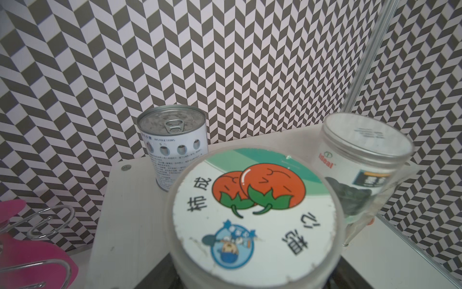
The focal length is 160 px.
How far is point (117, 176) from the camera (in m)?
0.230
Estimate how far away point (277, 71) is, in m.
0.494
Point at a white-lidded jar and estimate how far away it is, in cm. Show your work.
Pixel: (254, 225)
Edges: (165, 218), (343, 218)
Size in the image = 343 - 165 = 178 px
Real size ≈ 8.5 cm
Distance from the camera = focal length · real size / size in the image = 160 · 8.5 / 178 = 7.6 cm
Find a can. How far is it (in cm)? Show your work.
Pixel: (172, 127)
Edges: (148, 153), (206, 133)
Size in the image = √((206 - 148)² + (153 - 133)²) = 61 px
Real size ≈ 6.8 cm
Distance from the camera = focal length · real size / size in the image = 160 · 6.8 / 61 = 17.8 cm
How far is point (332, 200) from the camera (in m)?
0.085
